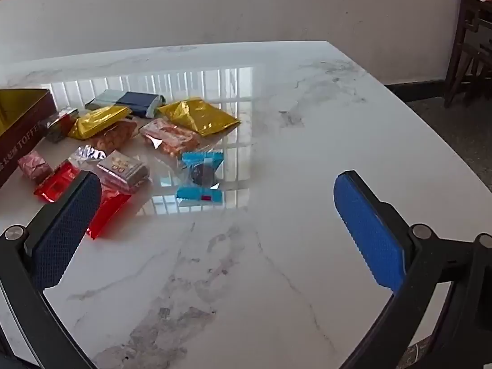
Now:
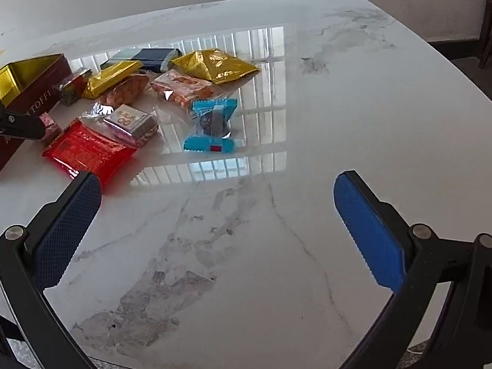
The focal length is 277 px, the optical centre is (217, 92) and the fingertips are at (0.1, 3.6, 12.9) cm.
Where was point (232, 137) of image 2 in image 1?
[220, 187]
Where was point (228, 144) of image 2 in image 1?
[217, 195]
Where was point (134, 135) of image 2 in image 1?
[128, 182]
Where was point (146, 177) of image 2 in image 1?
[142, 222]
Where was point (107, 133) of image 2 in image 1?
[100, 178]
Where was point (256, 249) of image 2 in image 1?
[250, 286]
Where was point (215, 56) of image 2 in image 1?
[200, 107]
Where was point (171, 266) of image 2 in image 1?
[175, 303]
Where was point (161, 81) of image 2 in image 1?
[150, 130]
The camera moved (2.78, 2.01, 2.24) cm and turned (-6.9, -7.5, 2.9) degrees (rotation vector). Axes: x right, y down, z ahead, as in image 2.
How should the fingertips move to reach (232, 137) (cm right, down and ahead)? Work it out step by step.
Match in image 1: (220, 187)
Lens distortion: small
Without the rotation = (220, 187) rotated by (6.9, 7.5, -2.9) degrees = (260, 151)
Disparity in x = 260 - 232 = 28 px
Pixels from centre = 260 - 217 = 43 px
Depth = (focal length × move right - pixels from centre × move ahead) / disparity = (277 × 2.78 - 43 × 2.24) / 28 = (770.06 - 96.32) / 28 = 673.74 / 28 = 24.1 cm
Right of the camera = (x - centre x) × depth / focal length = (232 - 217) × 24.1 / 277 = 1.3 cm
Down from the camera = (y - centre y) × depth / focal length = (137 - 92) × 24.1 / 277 = 3.9 cm
From the fingertips = (right, down, depth) - fingertips = (1.3, 3.9, 24.1) - (0.1, 3.6, 12.9) = (1.2, 0.3, 11.2) cm
Between the fingers? no
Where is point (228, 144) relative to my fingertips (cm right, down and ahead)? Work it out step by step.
Match in image 1: (217, 195)
Lens distortion: small
Without the rotation = (217, 195) rotated by (6.9, 7.5, -2.9) degrees = (257, 158)
Disparity in x = 257 - 228 = 29 px
Pixels from centre = 257 - 217 = 40 px
Depth = (focal length × move right - pixels from centre × move ahead) / disparity = (277 × 2.78 - 40 × 2.24) / 29 = (770.06 - 89.6) / 29 = 680.46 / 29 = 23.5 cm
Right of the camera = (x - centre x) × depth / focal length = (228 - 217) × 23.5 / 277 = 0.9 cm
Down from the camera = (y - centre y) × depth / focal length = (144 - 92) × 23.5 / 277 = 4.4 cm
From the fingertips = (right, down, depth) - fingertips = (0.9, 4.4, 23.5) - (0.1, 3.6, 12.9) = (0.8, 0.8, 10.6) cm
Between the fingers? no
